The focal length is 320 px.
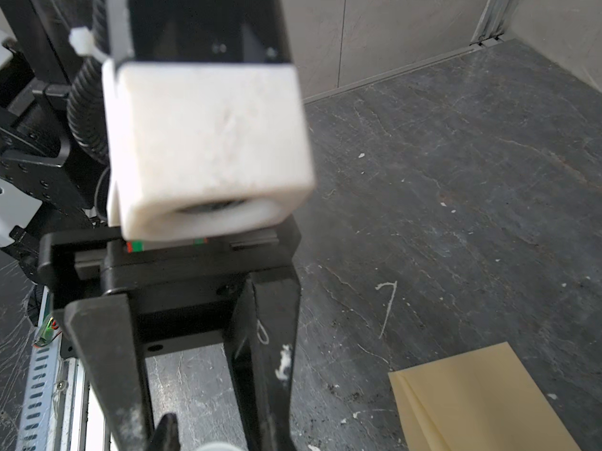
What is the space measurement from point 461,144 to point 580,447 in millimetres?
350

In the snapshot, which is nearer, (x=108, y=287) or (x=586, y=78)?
(x=108, y=287)

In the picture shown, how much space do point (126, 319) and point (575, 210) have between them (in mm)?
516

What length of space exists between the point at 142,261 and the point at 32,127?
0.117 meters

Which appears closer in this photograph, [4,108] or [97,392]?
[97,392]

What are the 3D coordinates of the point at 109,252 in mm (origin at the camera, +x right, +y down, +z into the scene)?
(-68, 9, 102)

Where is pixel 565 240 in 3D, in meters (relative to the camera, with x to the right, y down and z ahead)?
(0.282, 0.018, 0.437)

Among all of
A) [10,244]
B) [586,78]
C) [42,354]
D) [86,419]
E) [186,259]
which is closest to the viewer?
[186,259]

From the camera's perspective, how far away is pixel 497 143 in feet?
1.733

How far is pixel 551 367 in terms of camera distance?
357 mm

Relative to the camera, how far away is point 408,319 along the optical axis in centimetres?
38.1

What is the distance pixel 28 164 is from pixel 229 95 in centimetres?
16.8

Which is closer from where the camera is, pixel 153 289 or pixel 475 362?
pixel 153 289

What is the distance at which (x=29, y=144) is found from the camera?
0.145 meters

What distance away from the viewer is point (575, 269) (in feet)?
1.364

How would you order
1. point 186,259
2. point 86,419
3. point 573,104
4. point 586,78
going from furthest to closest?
1. point 586,78
2. point 573,104
3. point 86,419
4. point 186,259

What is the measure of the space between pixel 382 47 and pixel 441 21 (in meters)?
0.105

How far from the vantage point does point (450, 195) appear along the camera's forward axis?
47.9 centimetres

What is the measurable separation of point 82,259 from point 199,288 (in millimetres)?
44

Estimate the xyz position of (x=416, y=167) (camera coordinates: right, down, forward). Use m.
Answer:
(0.152, -0.073, 0.508)

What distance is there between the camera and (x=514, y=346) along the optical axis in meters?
0.367

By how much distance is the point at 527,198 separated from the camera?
0.471 metres

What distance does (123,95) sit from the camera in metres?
0.045
